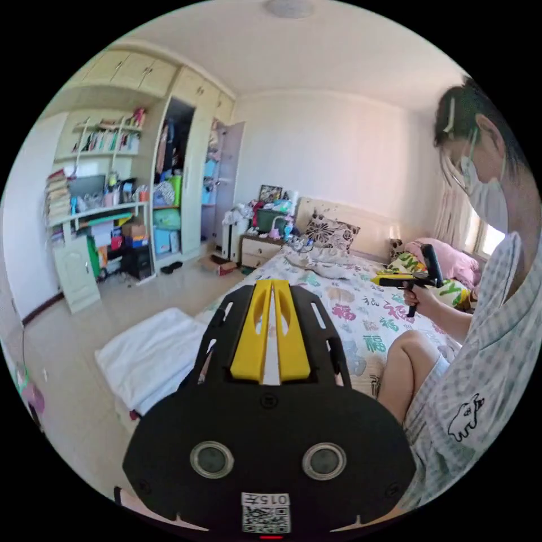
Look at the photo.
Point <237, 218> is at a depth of 2.2 m.
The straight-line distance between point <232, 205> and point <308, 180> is 1.5 m.
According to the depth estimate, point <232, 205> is 2.8 m from the camera.
